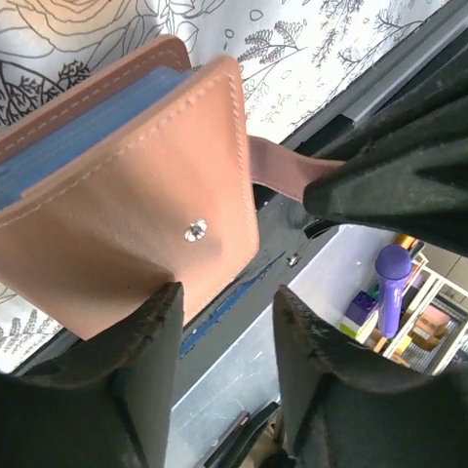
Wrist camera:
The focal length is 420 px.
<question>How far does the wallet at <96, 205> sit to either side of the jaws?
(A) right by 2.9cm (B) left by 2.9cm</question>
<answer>B</answer>
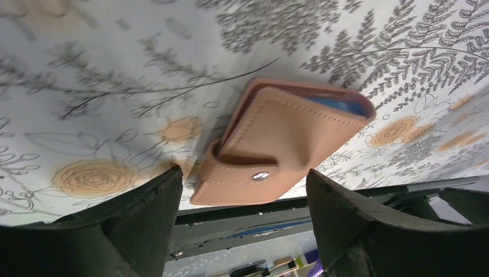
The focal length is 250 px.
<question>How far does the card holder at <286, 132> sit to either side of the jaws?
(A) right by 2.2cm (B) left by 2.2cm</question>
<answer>A</answer>
